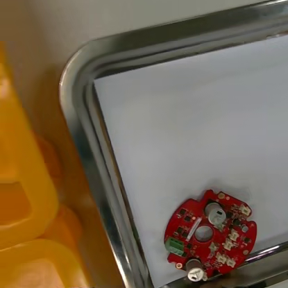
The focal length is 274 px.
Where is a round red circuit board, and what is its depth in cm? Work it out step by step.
Pixel: (211, 243)
Endpoints: (166, 249), (249, 220)
Size in pixels = sqrt((249 - 166)**2 + (249 - 220)**2) = 88 px
Physical size ~ 8.6 cm
Depth = focal length * physical size / size in pixels = 274 * 8.6 / 88 = 26.8 cm
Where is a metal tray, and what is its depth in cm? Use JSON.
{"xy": [97, 161], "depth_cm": 20.1}
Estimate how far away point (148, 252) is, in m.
0.269
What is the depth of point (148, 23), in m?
0.205
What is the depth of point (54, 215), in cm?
16.7
